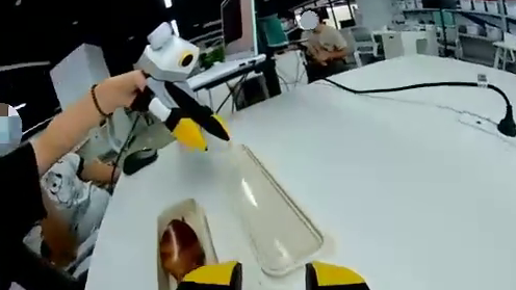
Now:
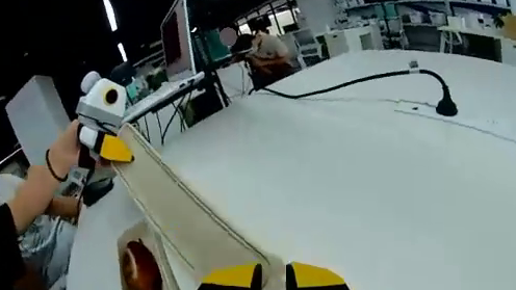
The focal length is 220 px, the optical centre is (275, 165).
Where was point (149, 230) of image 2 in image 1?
[197, 210]
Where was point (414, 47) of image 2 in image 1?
[468, 58]
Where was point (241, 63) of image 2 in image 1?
[297, 52]
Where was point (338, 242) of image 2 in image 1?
[402, 250]
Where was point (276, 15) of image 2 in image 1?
[333, 8]
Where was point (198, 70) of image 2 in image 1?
[259, 51]
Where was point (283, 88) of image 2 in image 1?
[345, 82]
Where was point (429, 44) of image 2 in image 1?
[483, 57]
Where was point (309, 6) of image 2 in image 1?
[367, 4]
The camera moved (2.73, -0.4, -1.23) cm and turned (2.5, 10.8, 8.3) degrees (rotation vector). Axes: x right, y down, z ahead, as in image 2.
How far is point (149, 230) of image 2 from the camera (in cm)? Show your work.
In image 1: (197, 210)
Lens distortion: too large to triangulate
Depth ≈ 23.0 cm
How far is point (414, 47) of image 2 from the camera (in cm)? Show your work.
In image 1: (468, 58)
Lens distortion: too large to triangulate
Depth ≈ 325.2 cm
